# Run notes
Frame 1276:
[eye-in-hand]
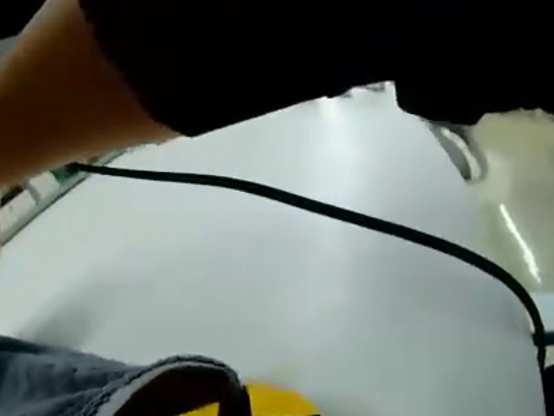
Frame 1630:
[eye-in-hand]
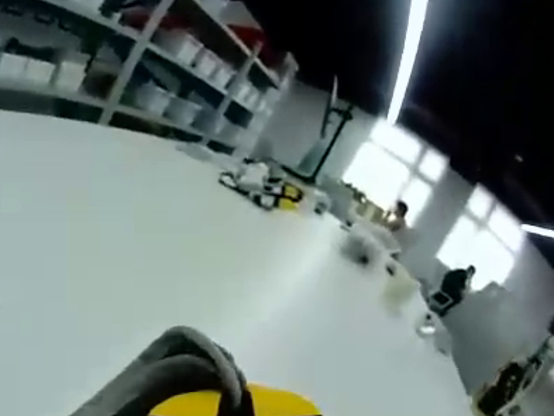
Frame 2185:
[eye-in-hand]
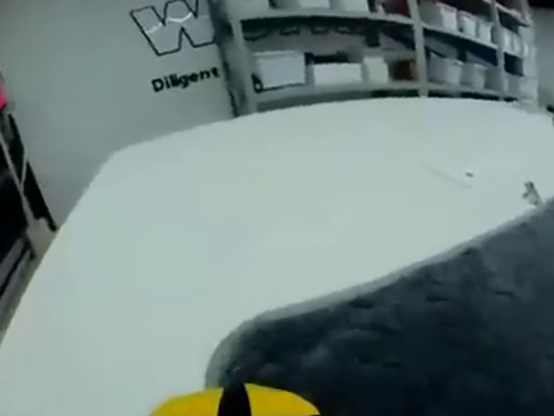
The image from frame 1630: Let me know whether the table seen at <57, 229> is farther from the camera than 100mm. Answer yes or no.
yes
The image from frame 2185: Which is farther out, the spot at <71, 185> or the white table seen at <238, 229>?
the spot at <71, 185>
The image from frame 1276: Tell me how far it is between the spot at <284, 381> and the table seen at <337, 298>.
53mm
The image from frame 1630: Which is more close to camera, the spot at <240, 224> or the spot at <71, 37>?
the spot at <240, 224>
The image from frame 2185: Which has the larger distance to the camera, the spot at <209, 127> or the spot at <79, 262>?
the spot at <209, 127>
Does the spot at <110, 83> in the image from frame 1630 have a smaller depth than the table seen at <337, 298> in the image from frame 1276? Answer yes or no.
no
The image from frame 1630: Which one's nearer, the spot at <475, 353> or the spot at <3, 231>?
the spot at <3, 231>
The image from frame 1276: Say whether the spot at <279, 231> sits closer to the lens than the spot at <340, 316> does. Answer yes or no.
no
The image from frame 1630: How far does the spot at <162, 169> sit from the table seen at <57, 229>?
438mm
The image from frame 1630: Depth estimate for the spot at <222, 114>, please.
3307mm
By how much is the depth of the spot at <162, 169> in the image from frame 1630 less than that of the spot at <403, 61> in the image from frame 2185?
2026mm
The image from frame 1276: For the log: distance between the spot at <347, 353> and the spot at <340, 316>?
22mm
